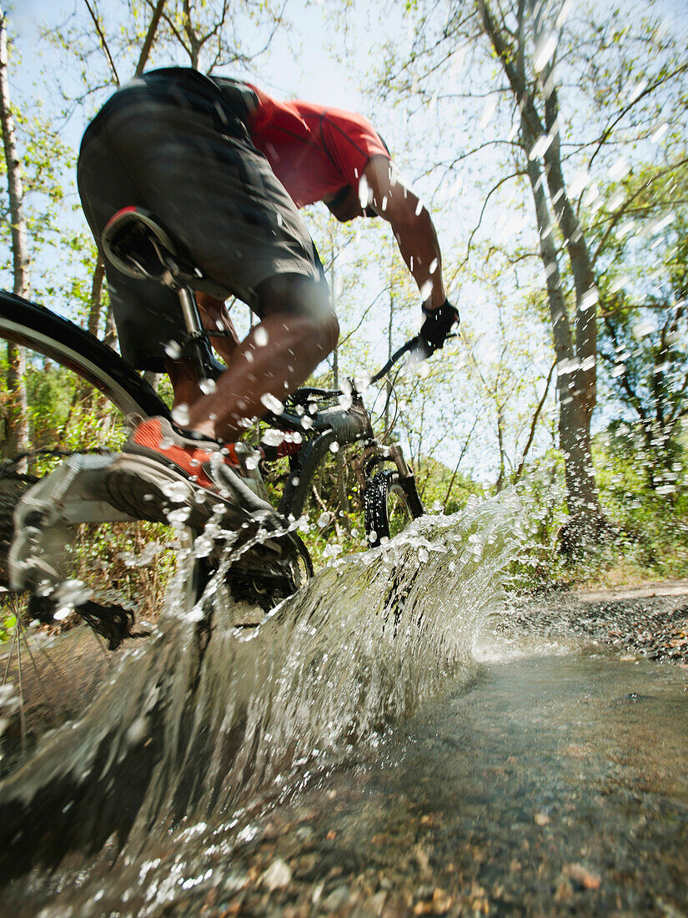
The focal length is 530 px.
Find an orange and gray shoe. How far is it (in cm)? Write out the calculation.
Location: (180, 479)
Endpoints: (116, 461), (273, 511)
Size in the image = sqrt((273 - 116)^2 + (511 - 461)^2) = 165 px
Actual size: about 29.6 cm
Depth = focal length * actual size / size in the image = 530 * 29.6 / 165 = 95.1 cm
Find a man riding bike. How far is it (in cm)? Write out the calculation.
Location: (239, 247)
Endpoints: (210, 489), (254, 89)
Size in the image = sqrt((254 - 210)^2 + (489 - 89)^2) = 402 px
Actual size: about 83.6 cm
Depth = focal length * actual size / size in the image = 530 * 83.6 / 402 = 110.2 cm
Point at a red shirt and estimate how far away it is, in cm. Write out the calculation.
Location: (313, 147)
Endpoints: (250, 123), (388, 158)
Size in the image = sqrt((388 - 250)^2 + (158 - 123)^2) = 142 px
Actual size: about 34.5 cm
Depth = focal length * actual size / size in the image = 530 * 34.5 / 142 = 128.8 cm
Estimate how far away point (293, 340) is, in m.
1.10
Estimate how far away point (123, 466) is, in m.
0.90
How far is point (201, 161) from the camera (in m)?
1.05
